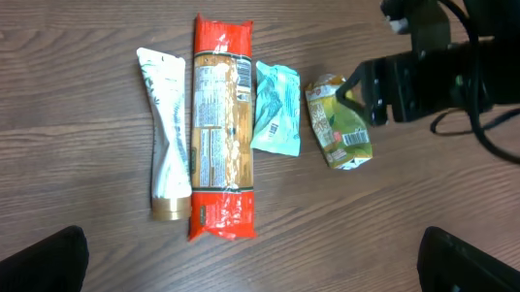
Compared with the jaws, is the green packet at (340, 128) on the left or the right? right
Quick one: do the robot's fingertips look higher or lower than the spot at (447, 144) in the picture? lower
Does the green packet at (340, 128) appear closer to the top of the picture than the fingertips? yes
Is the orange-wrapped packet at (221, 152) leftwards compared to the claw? yes
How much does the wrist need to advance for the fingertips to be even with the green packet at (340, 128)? 33.9 centimeters
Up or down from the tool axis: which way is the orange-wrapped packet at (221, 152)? down
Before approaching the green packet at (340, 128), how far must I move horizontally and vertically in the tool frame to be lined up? 13.3 centimeters to the right and 12.2 centimeters down
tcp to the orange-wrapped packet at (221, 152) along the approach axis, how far 28.2 centimeters
